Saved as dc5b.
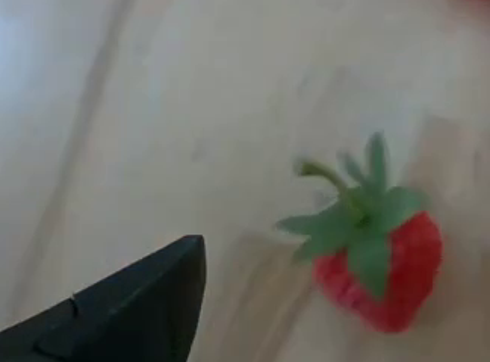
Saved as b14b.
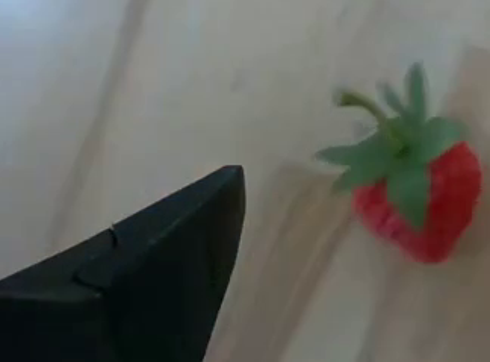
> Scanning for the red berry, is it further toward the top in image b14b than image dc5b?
Yes
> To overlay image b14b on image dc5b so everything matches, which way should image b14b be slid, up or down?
Down
